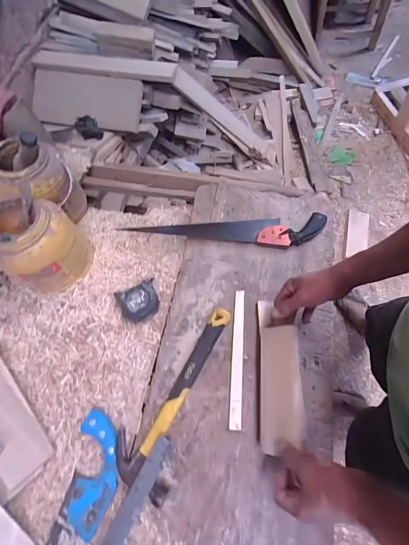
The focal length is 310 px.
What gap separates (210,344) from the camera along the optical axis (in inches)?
25.84

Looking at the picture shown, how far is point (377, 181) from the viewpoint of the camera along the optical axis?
61.36 inches

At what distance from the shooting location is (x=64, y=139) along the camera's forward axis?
1.175m

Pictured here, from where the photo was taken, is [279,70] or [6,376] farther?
[279,70]

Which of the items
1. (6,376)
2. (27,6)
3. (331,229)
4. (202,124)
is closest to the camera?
(6,376)

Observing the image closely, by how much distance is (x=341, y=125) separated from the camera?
1.714m

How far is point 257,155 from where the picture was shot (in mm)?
1557

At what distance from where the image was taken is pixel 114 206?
1.263 meters

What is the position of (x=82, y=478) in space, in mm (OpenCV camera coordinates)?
(-208, 352, 627)

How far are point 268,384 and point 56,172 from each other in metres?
0.636

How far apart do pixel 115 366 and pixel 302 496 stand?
1.364ft

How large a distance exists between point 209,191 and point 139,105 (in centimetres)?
63.8

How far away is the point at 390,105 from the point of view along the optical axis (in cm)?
167.5

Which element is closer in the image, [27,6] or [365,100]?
[27,6]

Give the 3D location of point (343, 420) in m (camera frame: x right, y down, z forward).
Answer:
(0.543, 0.549, 1.221)

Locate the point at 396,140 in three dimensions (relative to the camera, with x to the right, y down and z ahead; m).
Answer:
(1.212, -0.836, 1.724)

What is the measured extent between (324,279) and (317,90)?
1858mm

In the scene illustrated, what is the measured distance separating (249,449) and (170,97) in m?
1.272

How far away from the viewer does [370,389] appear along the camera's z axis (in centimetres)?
126.0

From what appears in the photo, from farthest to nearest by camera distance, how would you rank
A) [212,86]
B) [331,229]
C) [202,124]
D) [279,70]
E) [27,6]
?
1. [279,70]
2. [212,86]
3. [202,124]
4. [27,6]
5. [331,229]

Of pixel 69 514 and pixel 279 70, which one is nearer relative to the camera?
pixel 69 514

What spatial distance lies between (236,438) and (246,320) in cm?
21.4

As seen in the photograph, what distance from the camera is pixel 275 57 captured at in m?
1.785
